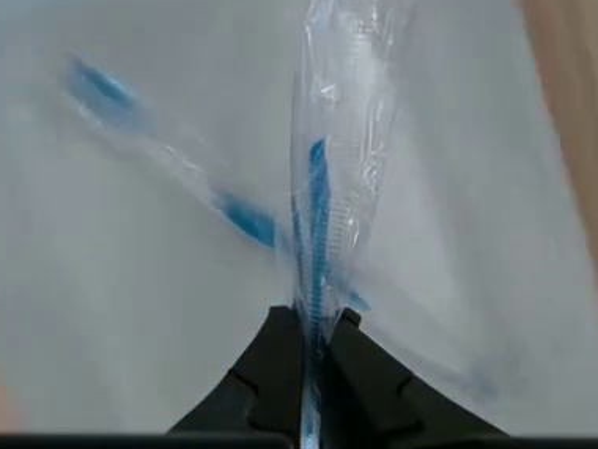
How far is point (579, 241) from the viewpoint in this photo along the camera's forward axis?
193 mm

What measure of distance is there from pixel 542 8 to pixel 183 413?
0.617ft

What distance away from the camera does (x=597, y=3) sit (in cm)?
18.2

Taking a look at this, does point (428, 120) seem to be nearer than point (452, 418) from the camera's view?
No

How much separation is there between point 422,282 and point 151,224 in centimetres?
9.7

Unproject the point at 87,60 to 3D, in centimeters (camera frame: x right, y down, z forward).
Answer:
(-7.0, -5.4, 16.5)

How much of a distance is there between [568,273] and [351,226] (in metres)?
0.084

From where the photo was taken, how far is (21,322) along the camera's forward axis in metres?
0.177

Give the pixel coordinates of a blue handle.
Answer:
(317, 208)

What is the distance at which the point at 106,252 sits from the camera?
0.567 feet

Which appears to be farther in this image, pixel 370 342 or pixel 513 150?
pixel 513 150

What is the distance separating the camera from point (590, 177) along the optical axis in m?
0.190

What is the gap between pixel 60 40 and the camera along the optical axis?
16.4 centimetres

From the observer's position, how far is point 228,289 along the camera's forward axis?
177 millimetres

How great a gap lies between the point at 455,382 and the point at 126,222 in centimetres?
13.3

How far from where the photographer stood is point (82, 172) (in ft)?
0.556

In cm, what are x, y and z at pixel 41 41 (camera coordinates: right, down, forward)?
(-8.5, -6.0, 16.4)

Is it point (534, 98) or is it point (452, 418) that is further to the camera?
point (534, 98)
